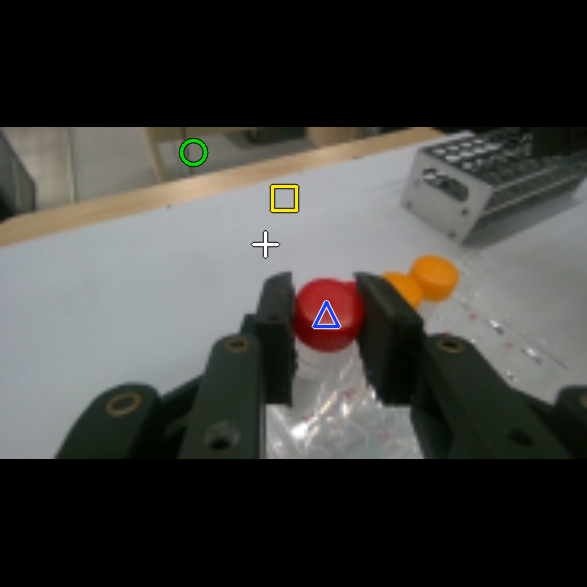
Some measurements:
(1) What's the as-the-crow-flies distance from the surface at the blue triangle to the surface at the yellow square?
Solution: About 13.3 inches, straight-line.
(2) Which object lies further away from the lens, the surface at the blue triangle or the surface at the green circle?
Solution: The more distant is the surface at the green circle.
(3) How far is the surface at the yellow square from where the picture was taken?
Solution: Roughly 16.0 inches from the viewpoint.
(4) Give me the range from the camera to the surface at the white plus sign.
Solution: Looks like 13.2 inches.
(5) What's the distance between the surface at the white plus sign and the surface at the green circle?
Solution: Approximately 83.4 inches.
